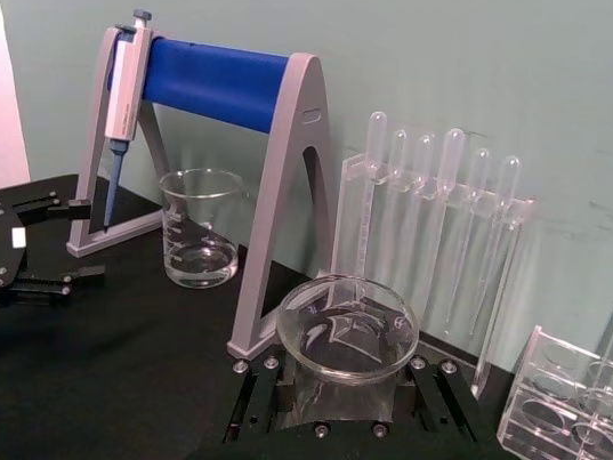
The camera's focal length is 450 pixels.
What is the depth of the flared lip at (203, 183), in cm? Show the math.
Actual size ~ 9.0 cm
Edge pixels: (159, 183), (242, 183)
Size in the image = 242 - 159 = 83 px
Distance = focal length * actual size / size in the image = 450 * 9.0 / 83 = 48.8 cm
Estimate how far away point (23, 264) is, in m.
0.326
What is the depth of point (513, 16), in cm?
34.7
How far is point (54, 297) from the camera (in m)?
0.320
